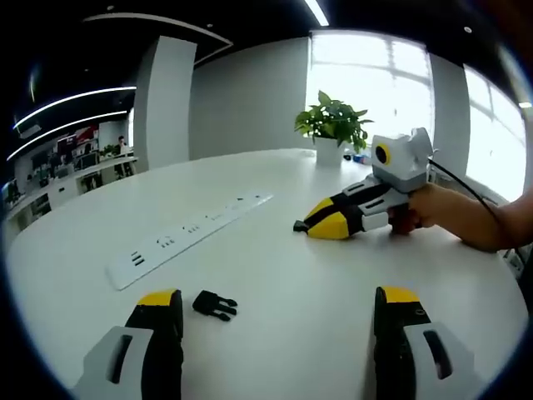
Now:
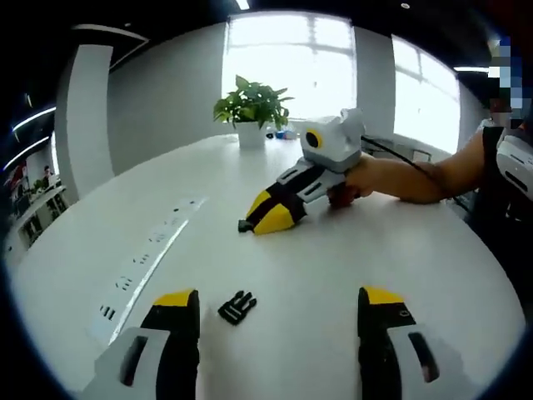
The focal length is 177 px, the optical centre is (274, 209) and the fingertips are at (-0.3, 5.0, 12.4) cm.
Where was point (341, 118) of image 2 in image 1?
[411, 136]
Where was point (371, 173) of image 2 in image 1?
[434, 201]
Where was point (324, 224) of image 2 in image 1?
[380, 245]
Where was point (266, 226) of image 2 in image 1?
[321, 230]
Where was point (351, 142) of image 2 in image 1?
[419, 163]
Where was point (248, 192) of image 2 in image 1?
[314, 201]
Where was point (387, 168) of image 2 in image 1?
[452, 199]
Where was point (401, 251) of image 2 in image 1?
[450, 291]
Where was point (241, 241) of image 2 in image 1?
[293, 240]
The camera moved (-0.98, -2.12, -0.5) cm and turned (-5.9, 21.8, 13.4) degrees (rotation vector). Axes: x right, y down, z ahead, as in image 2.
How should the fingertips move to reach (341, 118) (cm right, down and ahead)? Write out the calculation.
In image 1: (411, 136)
Lens distortion: too large to triangulate
Depth ≈ 18.6 cm
Right of the camera ≈ 8.3 cm
Down from the camera ≈ -11.2 cm
From the fingertips = (right, down, depth) - fingertips = (8.3, -11.2, 18.6) - (-0.3, 5.0, 12.4) = (8.6, -16.2, 6.2) cm
Between the fingers? no
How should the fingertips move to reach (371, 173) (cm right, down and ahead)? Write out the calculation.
In image 1: (434, 201)
Lens distortion: too large to triangulate
Depth ≈ 23.9 cm
Right of the camera ≈ 14.8 cm
Down from the camera ≈ -5.5 cm
From the fingertips = (right, down, depth) - fingertips = (14.8, -5.5, 23.9) - (-0.3, 5.0, 12.4) = (15.1, -10.5, 11.5) cm
Between the fingers? no
